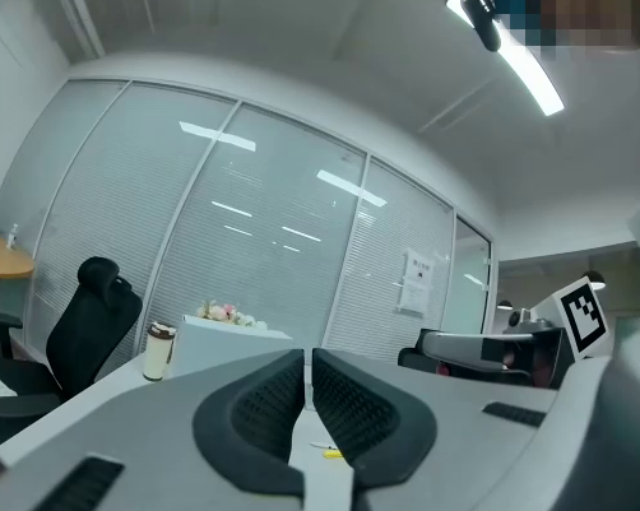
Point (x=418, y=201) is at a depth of 1.67 m.
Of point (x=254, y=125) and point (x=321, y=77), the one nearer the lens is point (x=254, y=125).
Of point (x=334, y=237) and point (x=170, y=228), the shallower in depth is point (x=170, y=228).
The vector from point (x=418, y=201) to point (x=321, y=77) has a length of 1.53 m.
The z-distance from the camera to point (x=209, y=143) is 1.09 m.
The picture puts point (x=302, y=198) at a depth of 1.28 m.
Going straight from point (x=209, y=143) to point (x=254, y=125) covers 0.35 m.
